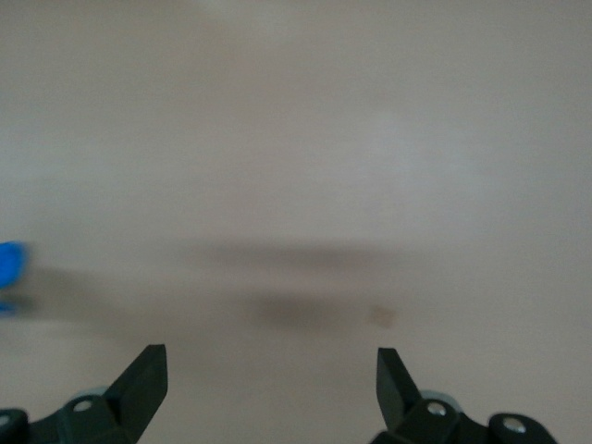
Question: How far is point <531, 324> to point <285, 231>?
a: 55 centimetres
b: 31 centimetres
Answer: b

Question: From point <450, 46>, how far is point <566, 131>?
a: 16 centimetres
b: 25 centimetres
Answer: a

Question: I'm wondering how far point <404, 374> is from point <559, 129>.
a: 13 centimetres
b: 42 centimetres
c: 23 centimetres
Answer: b

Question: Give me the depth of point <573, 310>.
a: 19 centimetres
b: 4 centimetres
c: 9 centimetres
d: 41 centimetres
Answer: d

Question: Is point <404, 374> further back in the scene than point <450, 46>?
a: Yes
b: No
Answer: b

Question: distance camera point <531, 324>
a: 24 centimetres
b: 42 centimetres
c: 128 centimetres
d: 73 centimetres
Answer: b

